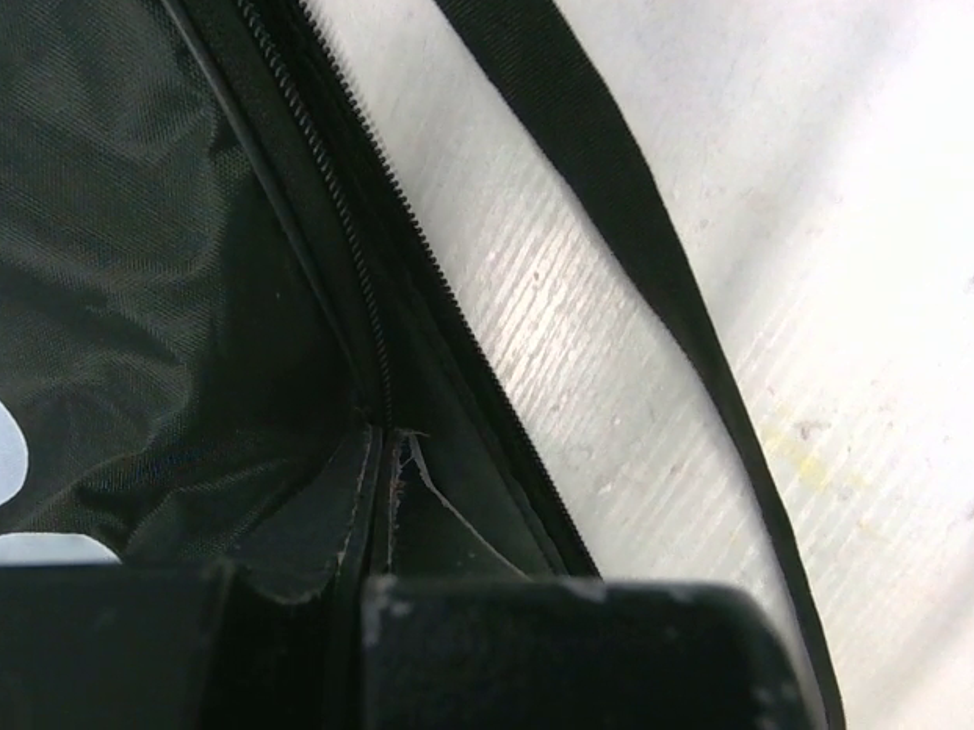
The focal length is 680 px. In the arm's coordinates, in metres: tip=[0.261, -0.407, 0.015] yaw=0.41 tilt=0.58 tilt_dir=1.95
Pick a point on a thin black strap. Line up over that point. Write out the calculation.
Thin black strap: at (501, 13)
Spot straight below the gripper: (385, 437)
Offset right in the image ~ 0.021 m
Offset up in the image ~ 0.084 m
Image right, in the arm's axes = (cos(yaw), sin(yaw)) = (cos(0.41), sin(0.41)) = (0.917, 0.399)
Image up, in the arm's axes = (-sin(yaw), cos(yaw)) = (-0.399, 0.917)
Move = offset right * image right + offset up * image up = 0.021 * (0.917, 0.399) + 0.084 * (-0.399, 0.917) = (-0.014, 0.085) m
Target = tip + move = (0.261, -0.407) + (-0.014, 0.085) = (0.247, -0.322) m
Distance to move = sqrt((-0.014)**2 + 0.085**2) = 0.086 m
Lined up before moving (within 0.02 m)? 0.086 >= 0.02, so no
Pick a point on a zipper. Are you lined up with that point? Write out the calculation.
Zipper: at (428, 274)
Spot straight below the gripper: (385, 437)
Offset right in the image ~ 0.009 m
Offset up in the image ~ 0.036 m
Image right, in the arm's axes = (cos(yaw), sin(yaw)) = (cos(0.41), sin(0.41)) = (0.917, 0.399)
Image up, in the arm's axes = (-sin(yaw), cos(yaw)) = (-0.399, 0.917)
Move = offset right * image right + offset up * image up = 0.009 * (0.917, 0.399) + 0.036 * (-0.399, 0.917) = (-0.006, 0.037) m
Target = tip + move = (0.261, -0.407) + (-0.006, 0.037) = (0.255, -0.370) m
Distance to move = sqrt((-0.006)**2 + 0.037**2) = 0.037 m
Lined up (within 0.02 m)? 0.037 >= 0.02, so no
